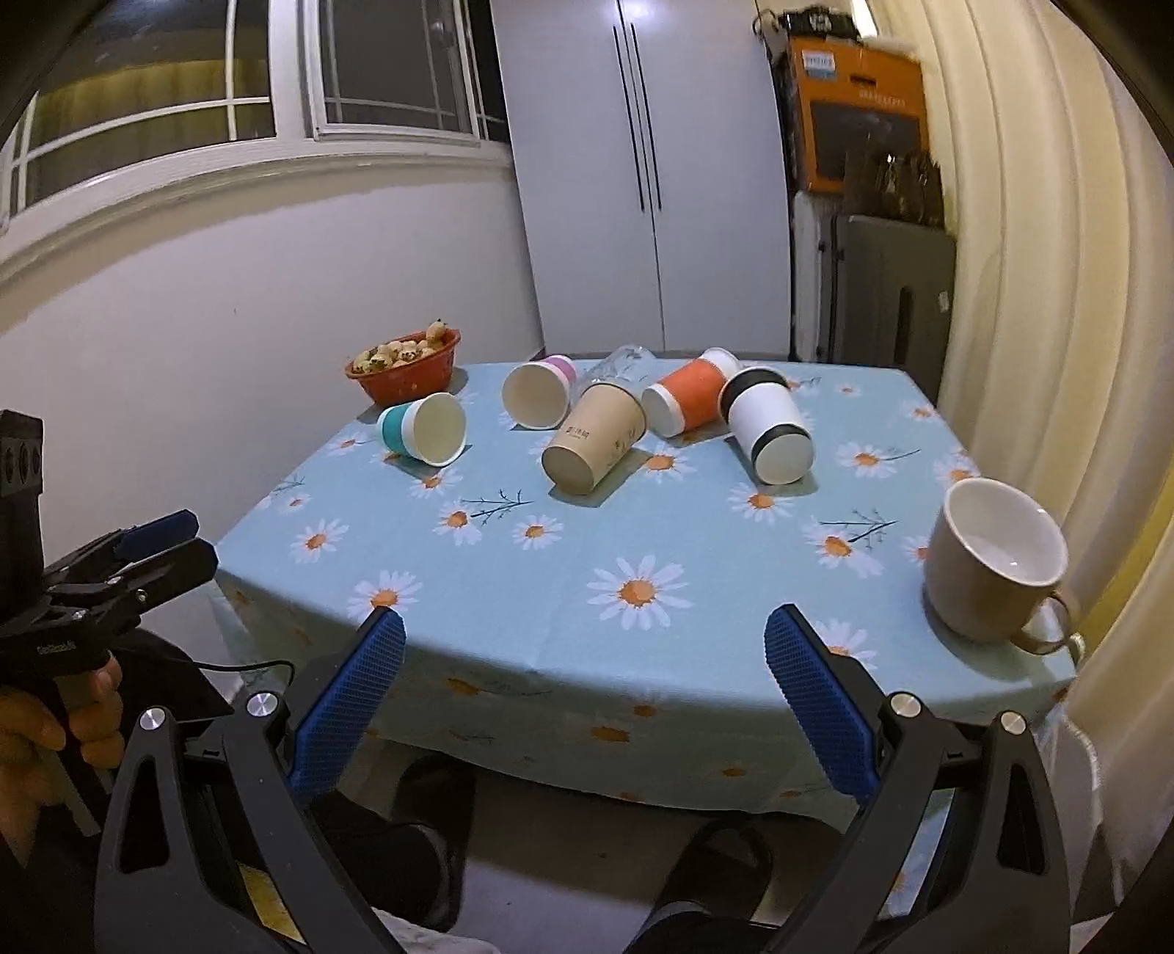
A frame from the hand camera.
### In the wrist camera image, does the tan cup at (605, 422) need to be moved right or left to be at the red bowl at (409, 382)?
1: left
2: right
1

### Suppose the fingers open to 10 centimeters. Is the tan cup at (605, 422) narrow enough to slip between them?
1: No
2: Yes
2

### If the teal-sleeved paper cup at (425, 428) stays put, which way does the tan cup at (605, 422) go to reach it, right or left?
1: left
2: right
1

